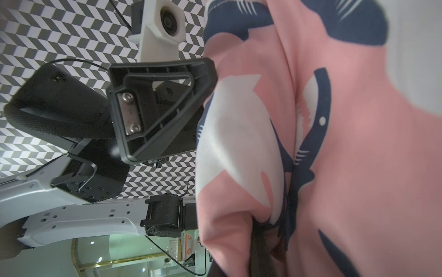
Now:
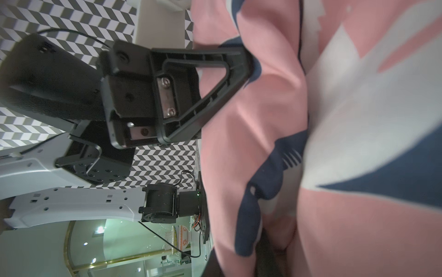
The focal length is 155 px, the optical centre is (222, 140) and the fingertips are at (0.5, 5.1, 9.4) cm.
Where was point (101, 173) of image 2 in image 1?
[94, 191]
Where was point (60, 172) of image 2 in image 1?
[56, 191]
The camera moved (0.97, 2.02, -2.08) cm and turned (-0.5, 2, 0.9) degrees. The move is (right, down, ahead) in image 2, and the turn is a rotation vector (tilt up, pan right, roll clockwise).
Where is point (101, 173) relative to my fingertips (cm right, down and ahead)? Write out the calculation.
In image 1: (94, 191)
Lens distortion: small, but non-square pixels can throw off triangulation
Depth by eye ≈ 22.1 cm
Right of the camera ≈ -17.3 cm
Down from the camera ≈ 4.4 cm
From the fingertips = (right, down, depth) - fingertips = (-17.3, 4.4, 22.1) - (0.5, 5.1, 9.4) = (-17.8, -0.7, 12.7) cm
Would the fingertips close on that exact spot? no
